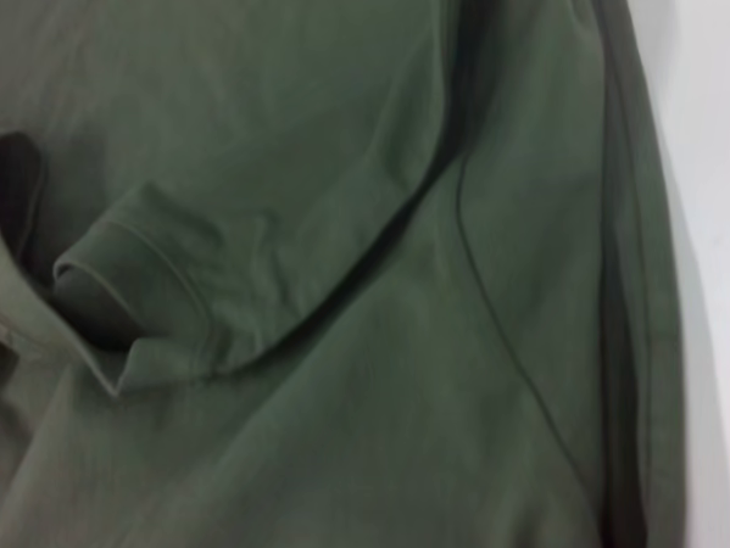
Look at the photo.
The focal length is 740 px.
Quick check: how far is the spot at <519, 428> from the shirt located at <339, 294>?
Estimated: 8 centimeters.
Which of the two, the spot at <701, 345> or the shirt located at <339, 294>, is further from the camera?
The more distant is the shirt located at <339, 294>.
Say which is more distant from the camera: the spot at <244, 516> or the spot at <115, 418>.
Farther: the spot at <115, 418>
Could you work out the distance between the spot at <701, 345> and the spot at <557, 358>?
I'd say 4 centimeters.
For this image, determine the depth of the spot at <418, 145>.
25 centimeters from the camera.
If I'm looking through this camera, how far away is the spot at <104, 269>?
The camera is 27 centimeters from the spot at <104, 269>.
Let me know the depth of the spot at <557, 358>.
I'd estimate 21 centimeters.
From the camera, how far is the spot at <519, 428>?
Its depth is about 20 centimeters.
